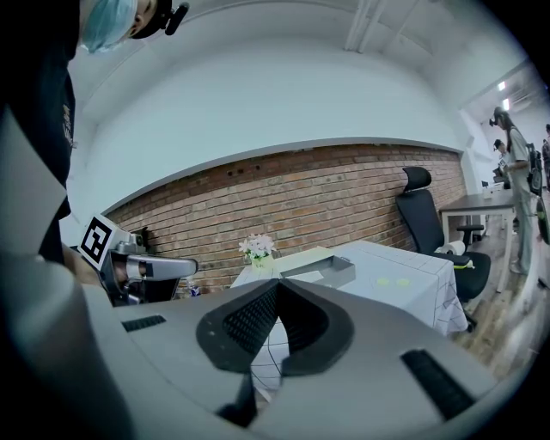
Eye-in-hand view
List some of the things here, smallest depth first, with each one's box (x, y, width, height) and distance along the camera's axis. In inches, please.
1. gray open box: [280, 256, 76, 33], 18.6 in
2. white flower bouquet: [239, 235, 37, 33], 24.8 in

